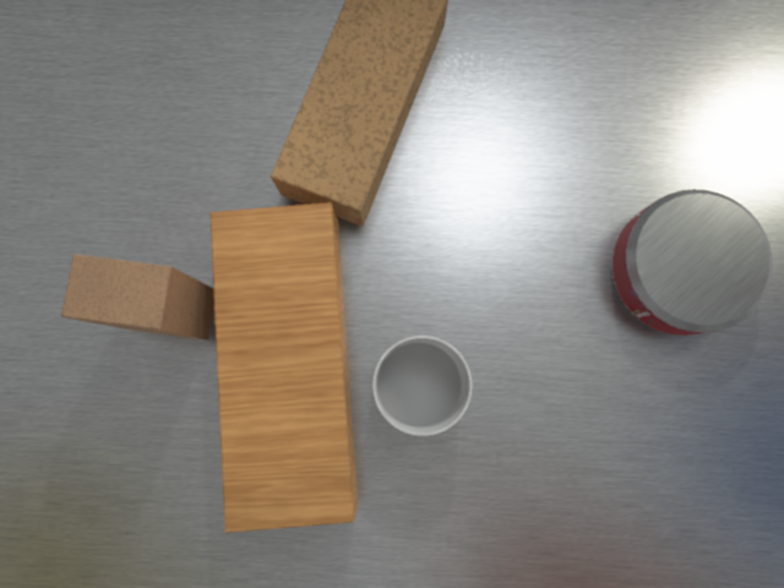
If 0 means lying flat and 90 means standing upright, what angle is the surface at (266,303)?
About 0 degrees.
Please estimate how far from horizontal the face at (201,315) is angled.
About 90 degrees.
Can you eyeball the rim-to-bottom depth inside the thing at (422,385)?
About 45 mm.
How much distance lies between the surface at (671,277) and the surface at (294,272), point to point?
About 215 mm.
